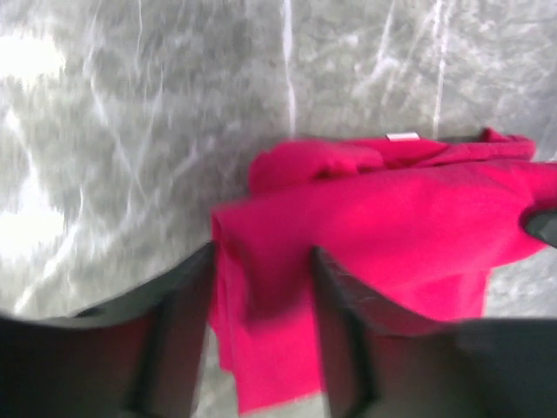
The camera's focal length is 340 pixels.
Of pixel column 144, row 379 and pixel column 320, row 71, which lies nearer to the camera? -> Pixel column 144, row 379
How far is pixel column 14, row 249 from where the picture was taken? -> About 0.150m
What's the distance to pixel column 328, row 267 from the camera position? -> About 0.114m
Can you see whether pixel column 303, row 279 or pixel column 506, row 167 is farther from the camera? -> Pixel column 506, row 167
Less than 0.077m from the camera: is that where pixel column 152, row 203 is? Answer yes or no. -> No
